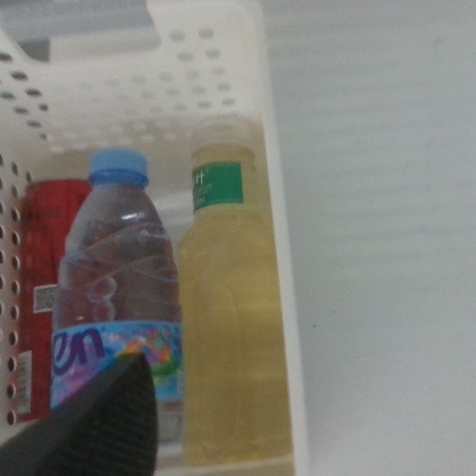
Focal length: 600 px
Prompt: How far is the blue cap from the end effector fingertips?
(A) 148 mm
(B) 425 mm
(C) 251 mm
(D) 719 mm
Response: C

Prompt: How far do I need to slide sideways to line up with the bottle seen at x=117, y=306?
(A) 104 mm right
(B) 104 mm left
Response: B

Prompt: What lateral correction lines the TCP up with the red can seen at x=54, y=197?
(A) 169 mm right
(B) 169 mm left
Response: B

Prompt: How far forward must the end effector still travel before its fingertips draw even with the red can?
(A) 402 mm
(B) 254 mm
(C) 102 mm
(D) 161 mm
Response: B

